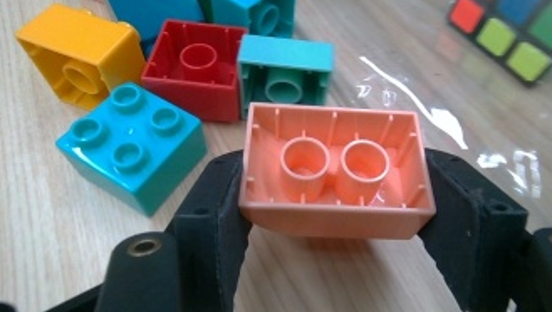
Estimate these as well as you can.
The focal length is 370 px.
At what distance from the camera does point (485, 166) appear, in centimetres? approximately 13.7cm
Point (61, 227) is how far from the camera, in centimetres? approximately 12.1cm
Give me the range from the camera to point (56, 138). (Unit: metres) approximately 0.139m
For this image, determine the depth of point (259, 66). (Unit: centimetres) approximately 13.1cm
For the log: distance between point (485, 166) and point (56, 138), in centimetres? approximately 16.2cm
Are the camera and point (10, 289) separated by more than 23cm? no
